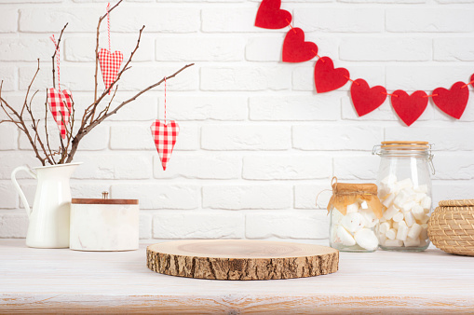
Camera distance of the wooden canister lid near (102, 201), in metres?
It's 1.534 m away.
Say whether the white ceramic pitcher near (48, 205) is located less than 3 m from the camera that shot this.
yep
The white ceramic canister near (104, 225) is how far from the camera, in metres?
Estimated at 1.535 m.
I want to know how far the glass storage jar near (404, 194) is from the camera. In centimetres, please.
Around 160.0 cm.
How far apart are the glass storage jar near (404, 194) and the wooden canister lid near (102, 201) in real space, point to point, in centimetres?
It comes to 61.4 cm.
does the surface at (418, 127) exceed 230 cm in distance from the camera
nope
